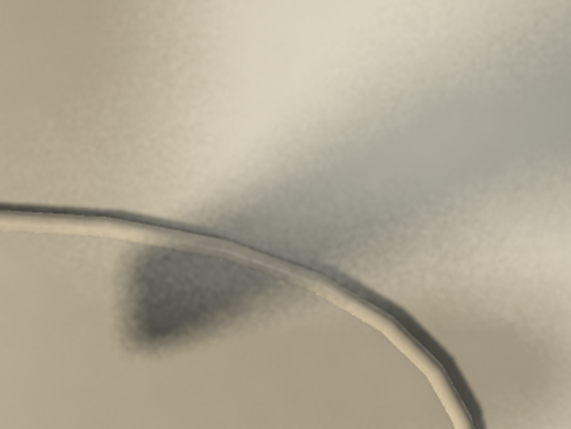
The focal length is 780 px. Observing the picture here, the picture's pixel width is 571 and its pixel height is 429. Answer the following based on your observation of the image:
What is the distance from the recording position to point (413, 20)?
0.410 ft

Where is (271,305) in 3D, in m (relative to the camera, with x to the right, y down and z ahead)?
(-0.002, 0.016, 0.133)

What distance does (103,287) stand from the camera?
131 millimetres

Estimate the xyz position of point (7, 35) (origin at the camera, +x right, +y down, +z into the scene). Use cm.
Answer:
(-4.4, -2.8, 12.2)

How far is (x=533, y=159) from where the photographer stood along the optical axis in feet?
0.43

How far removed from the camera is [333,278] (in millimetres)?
133

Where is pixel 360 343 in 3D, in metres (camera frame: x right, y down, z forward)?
(0.013, 0.022, 0.136)

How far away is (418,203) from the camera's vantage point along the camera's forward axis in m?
0.13

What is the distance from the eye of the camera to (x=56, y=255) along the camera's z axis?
0.426 ft

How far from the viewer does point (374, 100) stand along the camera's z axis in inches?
5.01

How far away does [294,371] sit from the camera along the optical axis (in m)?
0.14

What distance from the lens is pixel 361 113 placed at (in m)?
0.13
